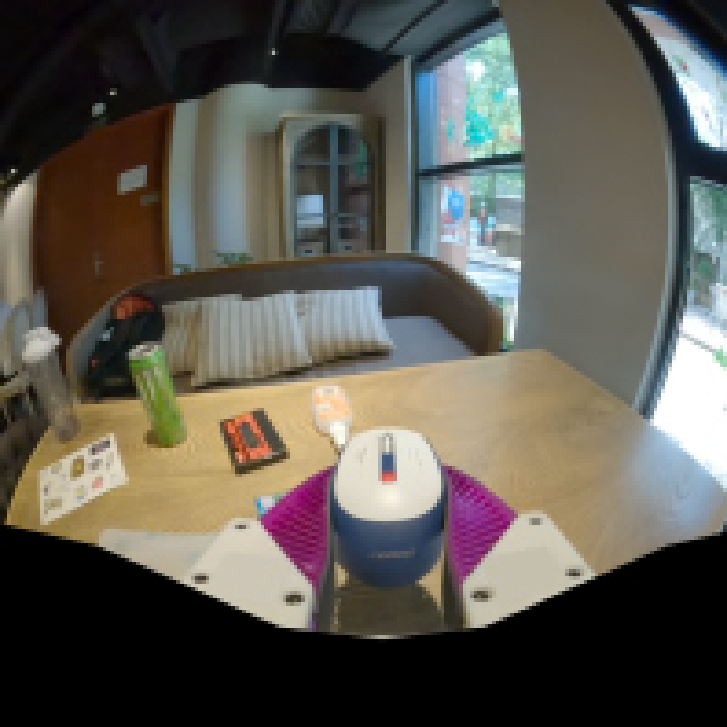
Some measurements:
1. the depth at the surface at (255, 435)?
roughly 43.3 centimeters
2. Is the distance from the camera to the surface at (541, 295) greater than the distance to the surface at (644, 317)?
yep
3. Estimate how far from the lens the surface at (548, 100) is.
roughly 76.5 centimeters
